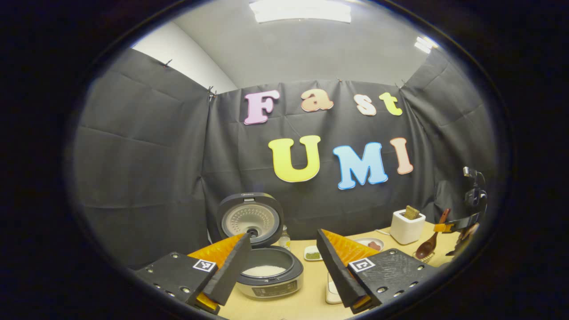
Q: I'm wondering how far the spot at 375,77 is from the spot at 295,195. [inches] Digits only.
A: 120.5
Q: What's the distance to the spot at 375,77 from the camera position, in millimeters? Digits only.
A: 1972
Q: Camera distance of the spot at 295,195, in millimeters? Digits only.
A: 886
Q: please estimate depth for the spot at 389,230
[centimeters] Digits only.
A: 61.2
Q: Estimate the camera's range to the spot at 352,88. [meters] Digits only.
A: 1.018
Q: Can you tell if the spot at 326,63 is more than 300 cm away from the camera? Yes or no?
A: No.
